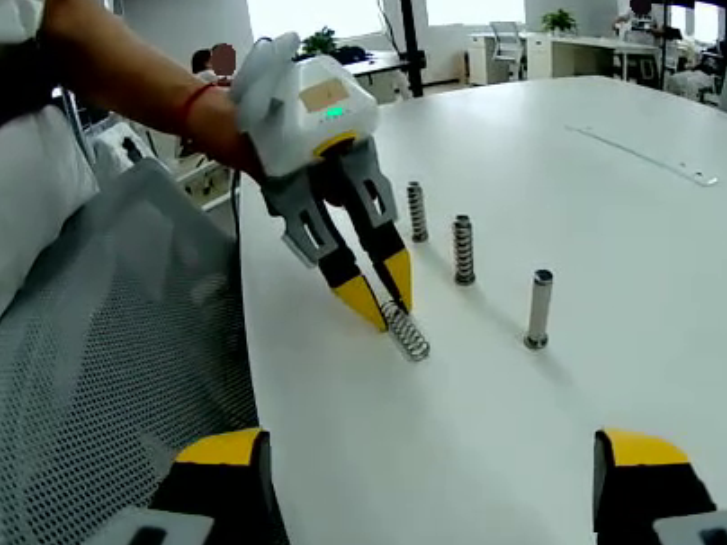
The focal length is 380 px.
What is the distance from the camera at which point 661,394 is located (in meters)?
0.173

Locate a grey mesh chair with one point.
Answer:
(87, 351)

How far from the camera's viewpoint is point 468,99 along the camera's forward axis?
2.765 ft

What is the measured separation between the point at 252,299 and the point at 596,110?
76.7cm

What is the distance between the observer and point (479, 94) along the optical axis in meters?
0.879

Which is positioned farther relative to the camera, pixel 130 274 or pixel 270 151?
pixel 130 274

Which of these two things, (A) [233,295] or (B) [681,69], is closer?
(A) [233,295]

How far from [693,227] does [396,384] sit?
1.150 feet

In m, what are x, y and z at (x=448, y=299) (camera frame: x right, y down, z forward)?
(0.067, 0.022, 0.293)

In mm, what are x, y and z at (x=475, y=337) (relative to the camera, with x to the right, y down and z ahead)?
(78, 46, 256)

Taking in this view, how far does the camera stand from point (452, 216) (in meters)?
0.395

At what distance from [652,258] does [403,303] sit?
23.2 cm

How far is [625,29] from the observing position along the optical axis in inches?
112.88

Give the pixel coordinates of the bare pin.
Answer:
(538, 308)

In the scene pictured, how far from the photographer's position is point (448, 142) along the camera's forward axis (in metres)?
0.586

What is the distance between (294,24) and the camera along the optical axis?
3.805 metres

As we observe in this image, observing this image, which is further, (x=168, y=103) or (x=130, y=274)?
(x=130, y=274)

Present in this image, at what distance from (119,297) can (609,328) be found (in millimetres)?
373

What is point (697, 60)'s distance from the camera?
8.499 feet

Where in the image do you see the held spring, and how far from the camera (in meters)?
[405,331], 0.271 meters
